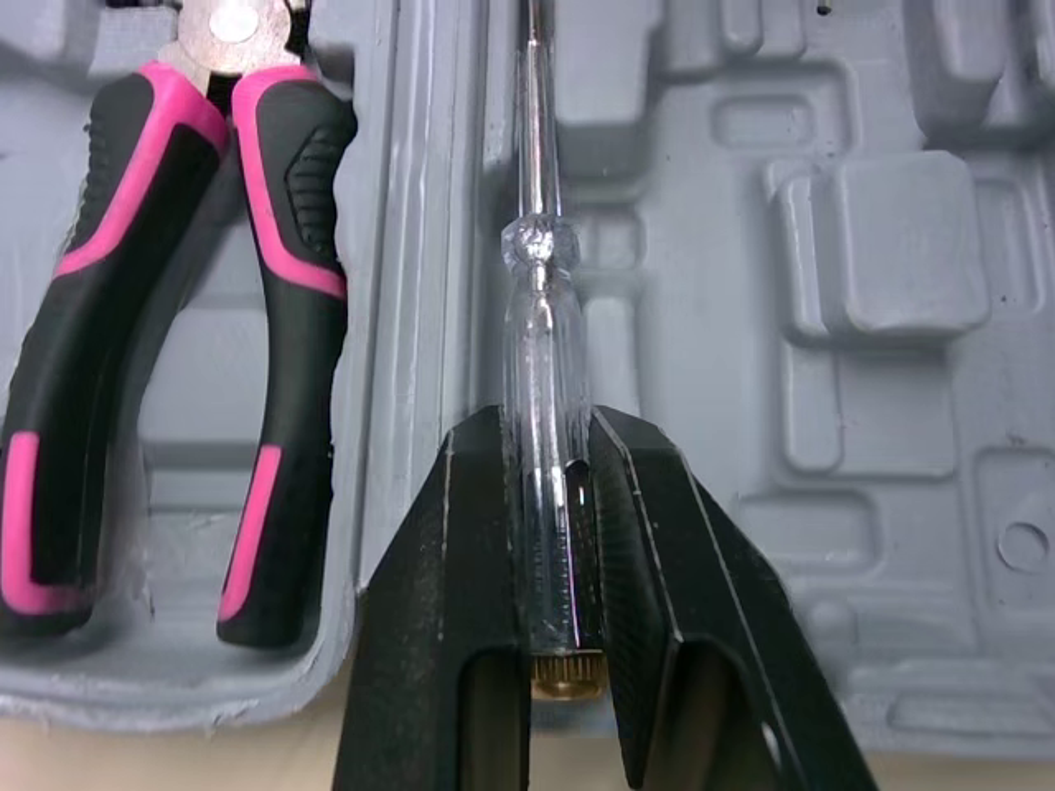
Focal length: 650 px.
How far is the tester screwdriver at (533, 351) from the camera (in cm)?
9.6
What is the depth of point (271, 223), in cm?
10.6
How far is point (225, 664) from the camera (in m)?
0.099
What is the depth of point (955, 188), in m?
0.105
